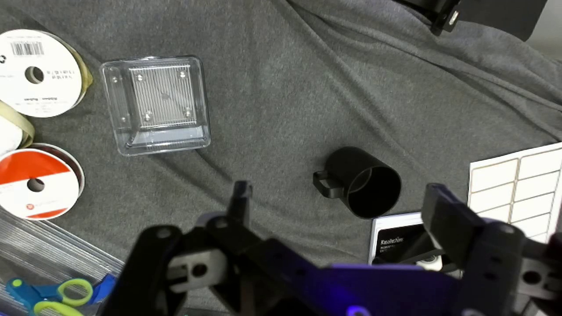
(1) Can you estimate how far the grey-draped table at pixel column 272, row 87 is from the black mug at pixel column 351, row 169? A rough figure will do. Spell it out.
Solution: Seventeen centimetres
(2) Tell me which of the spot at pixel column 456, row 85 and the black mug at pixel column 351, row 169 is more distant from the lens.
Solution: The spot at pixel column 456, row 85
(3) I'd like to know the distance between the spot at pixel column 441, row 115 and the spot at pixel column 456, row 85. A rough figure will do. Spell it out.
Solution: Five centimetres
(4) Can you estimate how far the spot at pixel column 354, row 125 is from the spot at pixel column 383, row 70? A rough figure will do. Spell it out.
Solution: Ten centimetres
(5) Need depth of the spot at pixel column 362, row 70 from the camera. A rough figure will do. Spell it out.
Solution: Forty-nine centimetres
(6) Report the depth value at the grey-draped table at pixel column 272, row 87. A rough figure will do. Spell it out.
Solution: Forty-seven centimetres
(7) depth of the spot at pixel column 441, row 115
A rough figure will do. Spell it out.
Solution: Fifty-five centimetres
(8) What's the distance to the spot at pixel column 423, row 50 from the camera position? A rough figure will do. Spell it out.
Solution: Fifty centimetres
